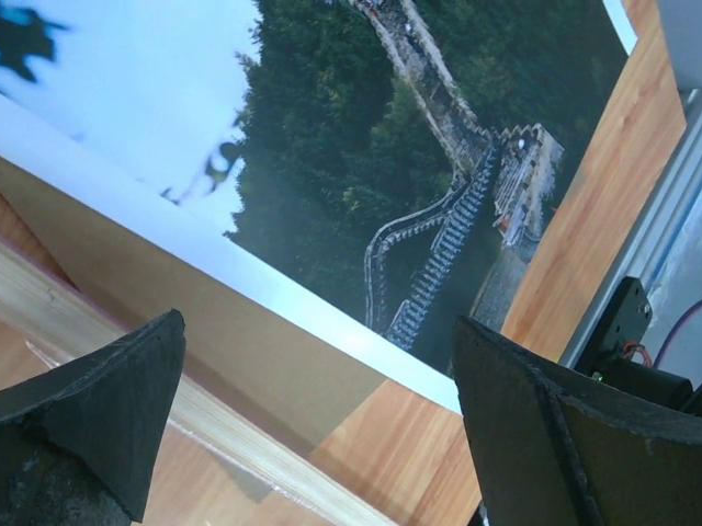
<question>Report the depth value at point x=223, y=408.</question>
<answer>17.7 centimeters</answer>
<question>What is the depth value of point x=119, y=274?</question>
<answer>16.3 centimeters</answer>
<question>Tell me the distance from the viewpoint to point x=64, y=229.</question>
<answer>15.0 centimeters</answer>
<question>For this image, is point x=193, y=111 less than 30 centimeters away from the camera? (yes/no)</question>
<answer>yes</answer>
